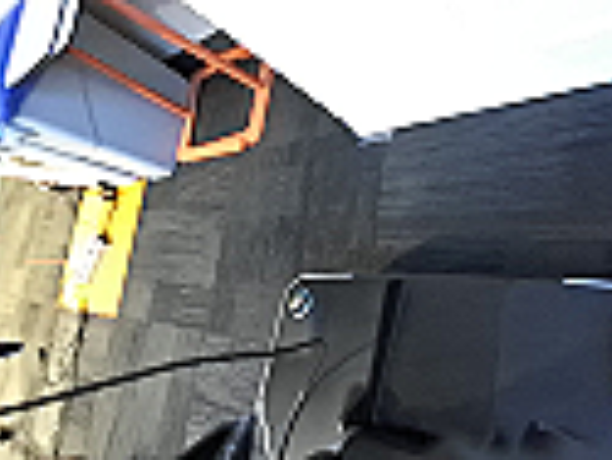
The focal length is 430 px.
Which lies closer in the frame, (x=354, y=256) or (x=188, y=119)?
(x=354, y=256)

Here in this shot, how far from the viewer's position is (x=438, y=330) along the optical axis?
0.682m

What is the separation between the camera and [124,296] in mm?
1776

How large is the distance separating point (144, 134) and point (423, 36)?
119.8cm

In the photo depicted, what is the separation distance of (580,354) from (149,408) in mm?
1409

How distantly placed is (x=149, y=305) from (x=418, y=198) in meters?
1.130

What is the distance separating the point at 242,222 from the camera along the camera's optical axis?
1.418 meters

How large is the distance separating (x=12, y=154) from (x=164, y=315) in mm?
844

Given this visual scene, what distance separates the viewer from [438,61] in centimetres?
85.4

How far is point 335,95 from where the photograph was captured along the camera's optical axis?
40.30 inches

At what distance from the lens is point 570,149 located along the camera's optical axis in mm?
840

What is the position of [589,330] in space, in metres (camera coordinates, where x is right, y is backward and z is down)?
(0.352, -0.518, 0.125)

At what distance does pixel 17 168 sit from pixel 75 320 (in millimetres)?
707

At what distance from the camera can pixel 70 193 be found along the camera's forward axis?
7.723ft

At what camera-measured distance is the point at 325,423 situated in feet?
2.302

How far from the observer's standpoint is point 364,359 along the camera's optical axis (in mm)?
701

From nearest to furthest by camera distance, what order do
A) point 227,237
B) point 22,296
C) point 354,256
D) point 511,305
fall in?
point 511,305, point 354,256, point 227,237, point 22,296

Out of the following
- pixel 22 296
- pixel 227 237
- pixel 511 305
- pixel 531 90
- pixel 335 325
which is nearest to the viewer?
pixel 511 305

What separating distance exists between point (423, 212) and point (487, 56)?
0.361 meters

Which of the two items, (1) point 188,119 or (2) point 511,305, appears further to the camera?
(1) point 188,119

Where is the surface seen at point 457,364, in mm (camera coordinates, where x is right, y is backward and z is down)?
(229, -636, 203)

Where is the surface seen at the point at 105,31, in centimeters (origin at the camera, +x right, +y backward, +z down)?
(-72.3, -155.9, -71.6)

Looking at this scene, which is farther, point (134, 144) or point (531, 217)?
point (134, 144)
